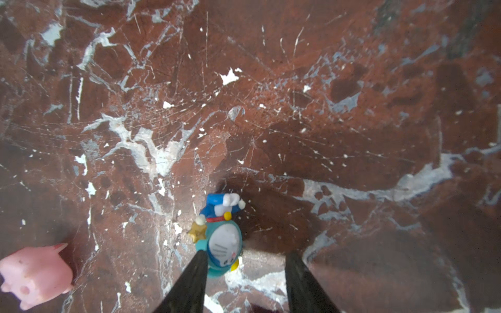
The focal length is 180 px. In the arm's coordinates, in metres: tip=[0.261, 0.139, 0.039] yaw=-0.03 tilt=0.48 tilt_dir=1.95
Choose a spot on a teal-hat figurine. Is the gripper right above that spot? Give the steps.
Teal-hat figurine: pixel (223, 239)
Going straight down, the gripper lands at: (251, 233)
Gap right in the picture ≈ -0.012 m
Gap up in the picture ≈ 0.006 m (measured in the arm's xy plane; from this camera angle, the point appears below the landing spot)
Picture right, in the arm's axes = (cos(yaw), sin(yaw)) = (cos(-0.03), sin(-0.03)) = (1.000, -0.030)
Picture up, in the arm's axes = (-sin(yaw), cos(yaw)) = (0.030, 1.000)
Move = gap right × picture right + gap up × picture up = -0.012 × (1.000, -0.030) + 0.006 × (0.030, 1.000) = (-0.012, 0.006) m
New position = tip + move = (0.261, 0.139) + (-0.012, 0.006) = (0.249, 0.145) m
Distance to move = √((-0.012)² + 0.006²) = 0.013 m
Lined up (within 0.02 m)? 0.013 < 0.02, so yes
